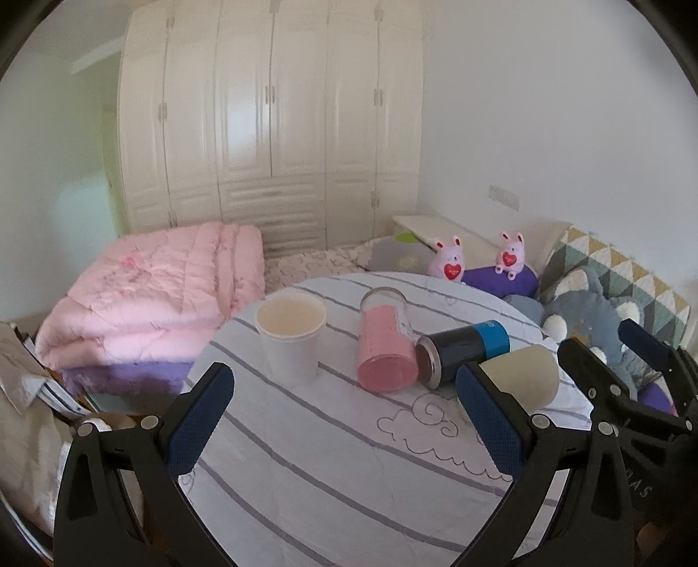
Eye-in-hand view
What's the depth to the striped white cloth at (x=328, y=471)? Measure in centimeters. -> 20.2 cm
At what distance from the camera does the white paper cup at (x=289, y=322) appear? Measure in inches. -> 10.2 in
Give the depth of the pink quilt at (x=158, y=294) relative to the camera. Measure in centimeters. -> 73.3 cm
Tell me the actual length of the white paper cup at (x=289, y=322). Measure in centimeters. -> 10.2 cm
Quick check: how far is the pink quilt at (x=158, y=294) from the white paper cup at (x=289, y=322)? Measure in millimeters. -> 728 mm
